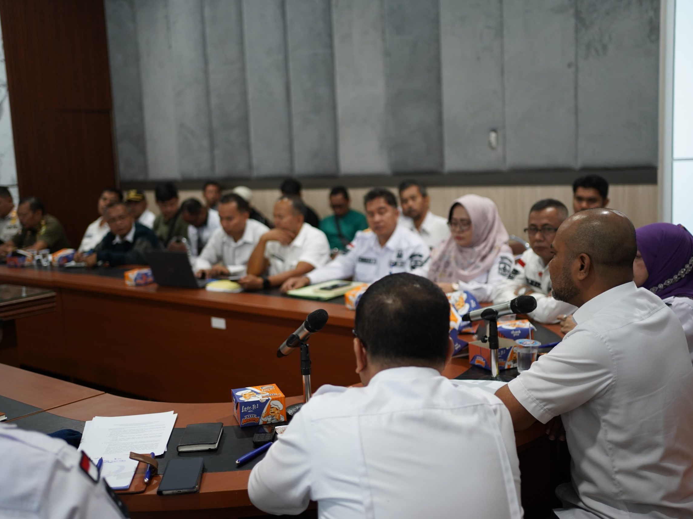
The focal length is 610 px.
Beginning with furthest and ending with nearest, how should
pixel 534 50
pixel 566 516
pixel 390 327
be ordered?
pixel 534 50 → pixel 566 516 → pixel 390 327

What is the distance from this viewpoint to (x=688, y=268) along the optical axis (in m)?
1.98

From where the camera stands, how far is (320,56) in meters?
6.49

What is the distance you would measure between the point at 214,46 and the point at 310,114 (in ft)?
5.35

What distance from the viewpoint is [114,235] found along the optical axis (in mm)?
4971

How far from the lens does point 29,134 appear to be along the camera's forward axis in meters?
7.50

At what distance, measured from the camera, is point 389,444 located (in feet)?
3.55

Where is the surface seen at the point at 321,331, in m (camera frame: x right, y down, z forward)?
(-0.12, 0.36, 3.05)

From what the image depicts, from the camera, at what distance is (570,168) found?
17.1 ft

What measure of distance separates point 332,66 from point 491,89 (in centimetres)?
183

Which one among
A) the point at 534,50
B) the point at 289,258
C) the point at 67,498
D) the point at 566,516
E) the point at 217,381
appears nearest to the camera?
the point at 67,498

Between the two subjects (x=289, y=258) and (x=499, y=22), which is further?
(x=499, y=22)

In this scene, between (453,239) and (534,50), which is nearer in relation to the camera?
(453,239)

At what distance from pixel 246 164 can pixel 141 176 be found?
1940mm

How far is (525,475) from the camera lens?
2.12m

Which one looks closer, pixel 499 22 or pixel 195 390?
pixel 195 390

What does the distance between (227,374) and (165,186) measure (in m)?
3.64

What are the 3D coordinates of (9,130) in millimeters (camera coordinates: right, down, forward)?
(-4067, -1552, 7266)

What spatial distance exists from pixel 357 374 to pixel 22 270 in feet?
10.3

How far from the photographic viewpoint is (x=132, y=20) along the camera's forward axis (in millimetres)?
7975

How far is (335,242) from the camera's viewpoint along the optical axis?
6405 millimetres

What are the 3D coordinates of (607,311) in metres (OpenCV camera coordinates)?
(0.64, 0.13, 1.53)

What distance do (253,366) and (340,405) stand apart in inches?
88.9
